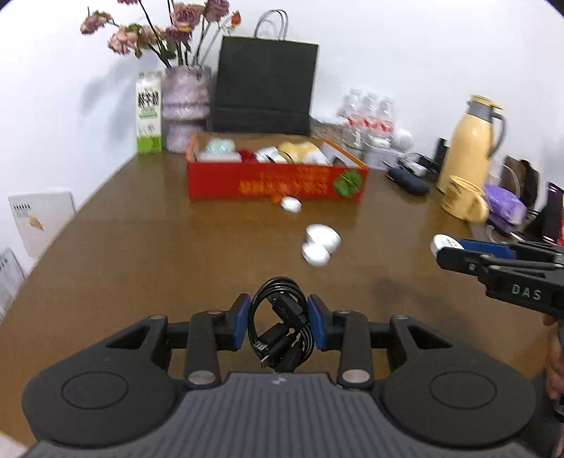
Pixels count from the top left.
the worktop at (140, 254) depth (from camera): 11 inches
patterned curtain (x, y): Not found
